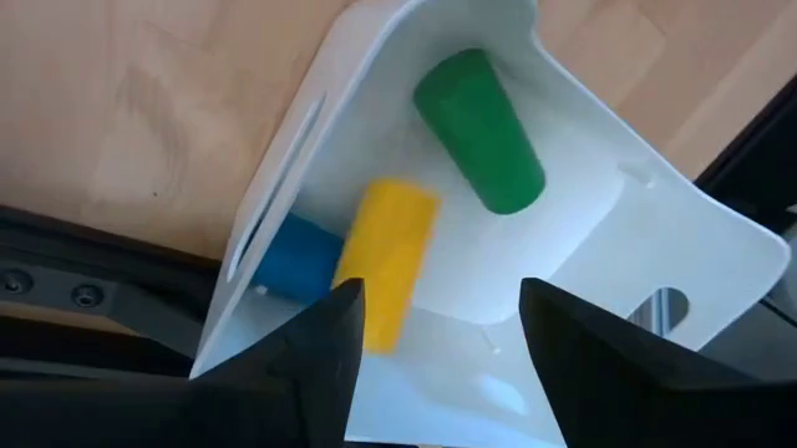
From one end to the other, the green bar is roughly 2.7 inches.
The green bar has a width of 1.1 inches.
